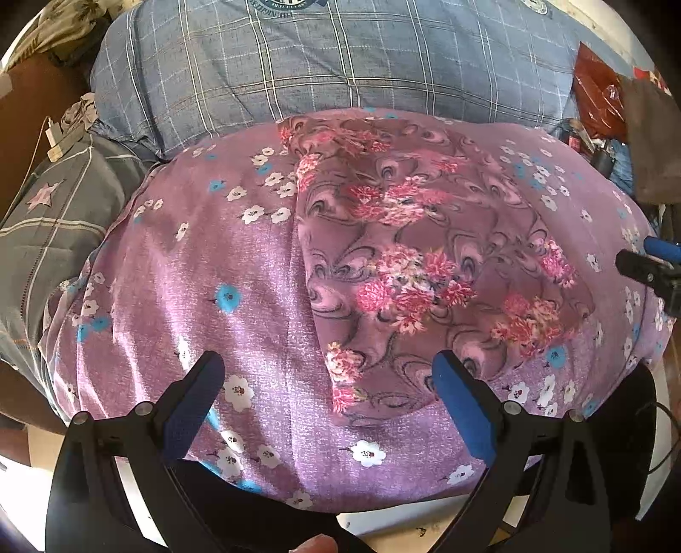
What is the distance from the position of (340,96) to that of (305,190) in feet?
1.098

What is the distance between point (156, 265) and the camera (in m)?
0.231

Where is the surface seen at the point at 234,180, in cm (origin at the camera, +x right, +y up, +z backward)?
(-11.5, 11.9, -28.4)

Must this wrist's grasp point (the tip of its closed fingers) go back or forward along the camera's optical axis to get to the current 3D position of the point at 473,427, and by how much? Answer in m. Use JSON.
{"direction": "back", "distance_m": 0.065}

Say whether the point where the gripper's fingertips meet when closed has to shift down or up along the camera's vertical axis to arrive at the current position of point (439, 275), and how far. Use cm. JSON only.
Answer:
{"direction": "up", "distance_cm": 3.7}

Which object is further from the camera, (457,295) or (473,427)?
(457,295)

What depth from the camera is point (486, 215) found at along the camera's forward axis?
163 millimetres

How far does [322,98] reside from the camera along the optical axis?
400 mm

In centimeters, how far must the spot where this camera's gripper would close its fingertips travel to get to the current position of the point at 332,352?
1.4

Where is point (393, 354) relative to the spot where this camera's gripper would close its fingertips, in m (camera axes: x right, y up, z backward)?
(0.034, -0.005, -0.004)

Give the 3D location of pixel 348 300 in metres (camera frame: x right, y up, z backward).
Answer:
(0.011, -0.012, -0.150)

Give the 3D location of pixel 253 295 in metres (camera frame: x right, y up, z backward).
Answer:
(-0.058, -0.012, -0.194)

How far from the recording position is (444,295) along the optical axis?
0.143 metres

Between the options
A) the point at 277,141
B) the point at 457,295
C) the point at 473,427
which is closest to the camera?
the point at 473,427

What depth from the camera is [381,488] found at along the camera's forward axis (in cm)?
13.2

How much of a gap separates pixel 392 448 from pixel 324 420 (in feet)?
0.154

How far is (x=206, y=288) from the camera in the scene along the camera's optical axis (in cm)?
20.2

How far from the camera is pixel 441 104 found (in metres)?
0.402

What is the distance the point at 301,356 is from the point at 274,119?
0.442 meters

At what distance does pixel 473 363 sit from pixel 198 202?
309 mm

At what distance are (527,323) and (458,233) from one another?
7.6cm

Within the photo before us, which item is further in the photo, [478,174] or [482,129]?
[482,129]

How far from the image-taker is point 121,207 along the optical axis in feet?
1.073

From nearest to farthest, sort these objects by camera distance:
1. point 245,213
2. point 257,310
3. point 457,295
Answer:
point 457,295, point 257,310, point 245,213

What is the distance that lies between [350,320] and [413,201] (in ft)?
0.314

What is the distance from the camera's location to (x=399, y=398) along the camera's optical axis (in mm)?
125
